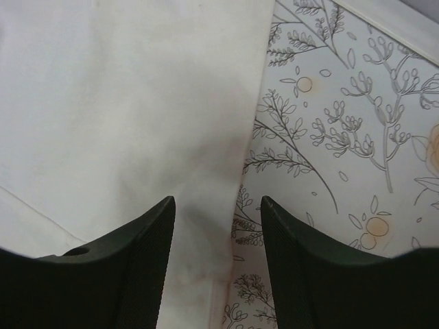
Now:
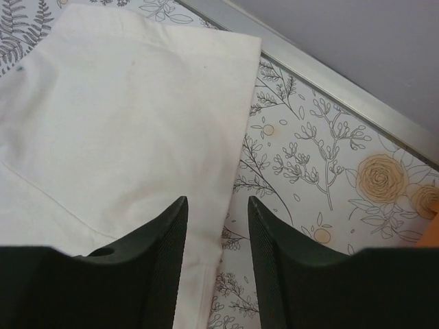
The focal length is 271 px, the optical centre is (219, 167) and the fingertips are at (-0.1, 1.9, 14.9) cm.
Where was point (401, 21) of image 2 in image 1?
out of view
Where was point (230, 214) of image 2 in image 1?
[254, 199]
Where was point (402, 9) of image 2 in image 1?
out of view
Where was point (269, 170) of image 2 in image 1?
[305, 140]
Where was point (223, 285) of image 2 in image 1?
[246, 289]
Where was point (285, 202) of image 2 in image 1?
[328, 183]
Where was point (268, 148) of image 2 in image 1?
[304, 110]
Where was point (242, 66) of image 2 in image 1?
out of view
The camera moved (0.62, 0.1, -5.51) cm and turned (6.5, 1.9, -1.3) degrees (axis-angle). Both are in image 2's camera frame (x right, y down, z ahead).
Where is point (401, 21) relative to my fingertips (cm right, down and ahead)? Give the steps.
Match in image 1: out of view, so can't triangulate
Estimated depth ≈ 18.0 cm
Right of the camera ≈ 12.3 cm
Down from the camera ≈ -9.9 cm
From the fingertips = (right, down, depth) − fingertips = (12.3, -9.9, 18.0) − (-0.1, 1.9, 14.9) = (12.4, -11.8, 3.1) cm
Between the fingers? no
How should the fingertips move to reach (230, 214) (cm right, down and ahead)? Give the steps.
Match in image 1: (254, 199)
Lens distortion: small
Without the rotation = (254, 199) rotated by (-6.5, -1.9, 1.3) degrees = (244, 231)
Disparity in y = 231 − 214 = 17 px
Pixels from centre = 231 − 167 = 64 px
Depth = (focal length × move down − pixels from centre × move ahead) / disparity = (271 × 0.1 − 64 × (-5.51)) / 17 = (27.1 − (-352.64)) / 17 = 379.74 / 17 = 22.3 cm
Right of the camera = (x − centre x) × depth / focal length = (230 − 219) × 22.3 / 271 = 0.9 cm
Down from the camera = (y − centre y) × depth / focal length = (214 − 167) × 22.3 / 271 = 3.9 cm
From the fingertips = (right, down, depth) − fingertips = (0.9, 3.9, 22.3) − (-0.1, 1.9, 14.9) = (1.0, 2.0, 7.4) cm
Between the fingers? no
